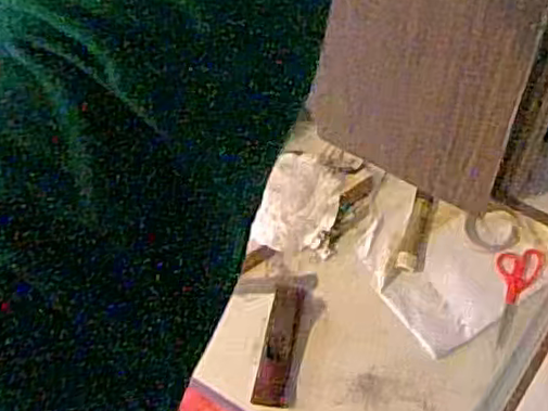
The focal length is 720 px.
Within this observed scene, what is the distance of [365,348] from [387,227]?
8.11 inches

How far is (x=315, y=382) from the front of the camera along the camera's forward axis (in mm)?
1138

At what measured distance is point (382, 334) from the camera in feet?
3.782

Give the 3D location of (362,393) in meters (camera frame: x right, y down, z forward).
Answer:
(0.142, 0.296, 1.122)

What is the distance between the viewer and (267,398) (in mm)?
1130

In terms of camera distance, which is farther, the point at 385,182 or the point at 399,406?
the point at 385,182

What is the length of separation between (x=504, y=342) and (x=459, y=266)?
143 millimetres

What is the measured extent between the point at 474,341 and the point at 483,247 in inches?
6.12

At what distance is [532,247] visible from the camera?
1149 millimetres

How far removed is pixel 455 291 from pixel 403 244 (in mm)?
116

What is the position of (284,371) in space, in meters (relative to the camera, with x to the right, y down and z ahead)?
(0.020, 0.265, 1.148)

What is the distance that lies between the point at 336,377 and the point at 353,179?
335 millimetres

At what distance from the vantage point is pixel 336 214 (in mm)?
1217

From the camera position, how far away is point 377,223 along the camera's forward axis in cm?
120.3

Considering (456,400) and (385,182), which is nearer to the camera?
(456,400)

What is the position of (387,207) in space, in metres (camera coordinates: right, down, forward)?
(0.196, 0.004, 1.208)

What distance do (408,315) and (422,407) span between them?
5.78 inches

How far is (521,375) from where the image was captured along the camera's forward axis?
104.8 cm

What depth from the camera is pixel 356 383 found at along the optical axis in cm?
113.0

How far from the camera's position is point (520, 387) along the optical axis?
104.0 cm

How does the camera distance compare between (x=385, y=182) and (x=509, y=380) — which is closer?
(x=509, y=380)
